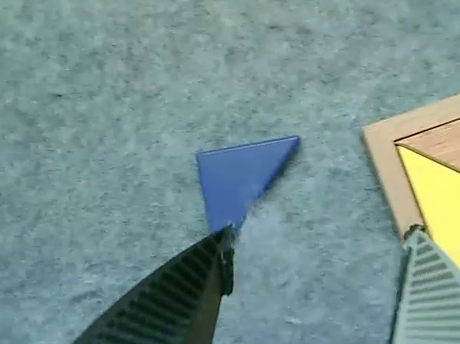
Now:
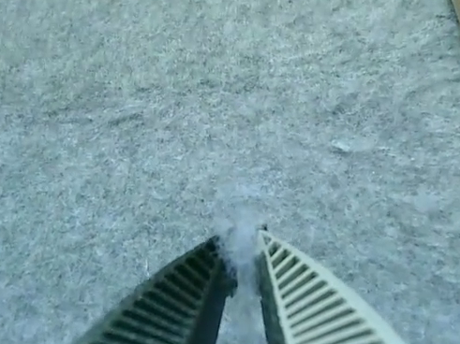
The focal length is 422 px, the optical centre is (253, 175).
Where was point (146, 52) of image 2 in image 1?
[91, 227]
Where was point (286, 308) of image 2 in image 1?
on the gripper
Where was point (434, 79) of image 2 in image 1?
[366, 254]
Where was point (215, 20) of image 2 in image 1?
[154, 191]
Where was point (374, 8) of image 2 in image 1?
[306, 179]
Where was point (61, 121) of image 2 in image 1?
[20, 303]
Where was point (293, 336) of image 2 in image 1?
on the gripper
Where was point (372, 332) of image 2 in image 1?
on the gripper
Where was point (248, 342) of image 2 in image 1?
out of view
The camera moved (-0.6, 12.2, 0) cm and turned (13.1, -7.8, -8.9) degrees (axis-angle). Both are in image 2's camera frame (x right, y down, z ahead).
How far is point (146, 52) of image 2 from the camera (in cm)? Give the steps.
In image 1: (91, 227)
Lens distortion: small
Without the rotation = (91, 227) rotated by (-13.1, 7.8, 8.9) degrees = (134, 303)
Disparity in y = 303 - 52 = 251 px
Pixels from centre = 303 - 175 = 128 px
Depth = (focal length · move down - pixels from centre · move ahead) / disparity = (422 · 12.2 - 128 · 0) / 251 = (5148.4 - 0) / 251 = 5148.4 / 251 = 20.5 cm
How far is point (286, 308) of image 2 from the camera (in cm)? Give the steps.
In image 1: it moves with the camera, so can't triangulate
Depth ≈ 9.8 cm
